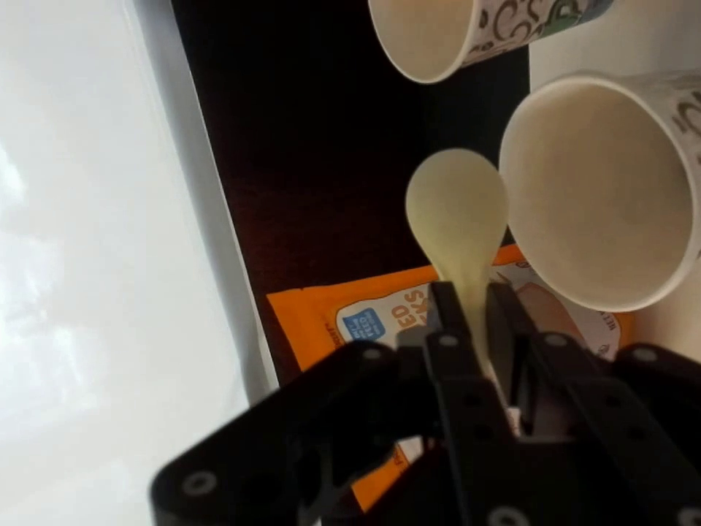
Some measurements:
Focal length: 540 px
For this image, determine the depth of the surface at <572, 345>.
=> 12.6 cm
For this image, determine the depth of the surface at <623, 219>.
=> 23.8 cm
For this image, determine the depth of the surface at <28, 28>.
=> 71.2 cm
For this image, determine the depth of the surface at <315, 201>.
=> 89.1 cm
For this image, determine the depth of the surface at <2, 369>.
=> 88.1 cm
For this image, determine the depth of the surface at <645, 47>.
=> 26.8 cm
